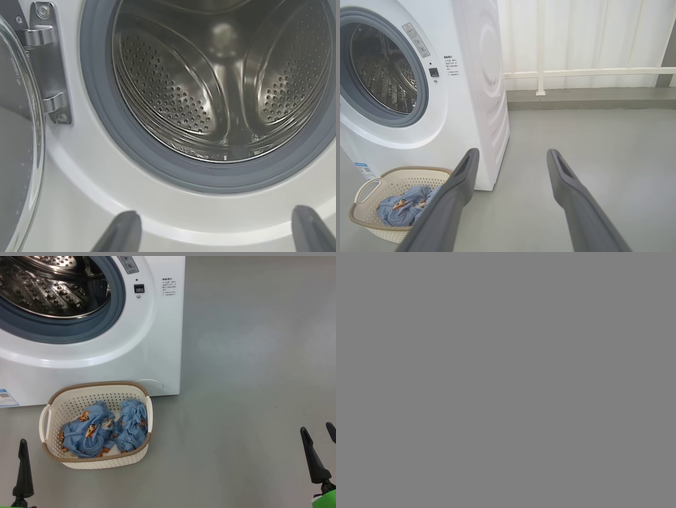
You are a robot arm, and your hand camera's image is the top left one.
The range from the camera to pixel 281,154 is 0.469 m.
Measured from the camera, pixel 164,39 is 0.459 m away.
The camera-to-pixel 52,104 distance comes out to 0.457 m.
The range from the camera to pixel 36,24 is 0.448 m.
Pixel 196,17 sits 0.444 m from the camera.
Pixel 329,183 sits 0.462 m from the camera.
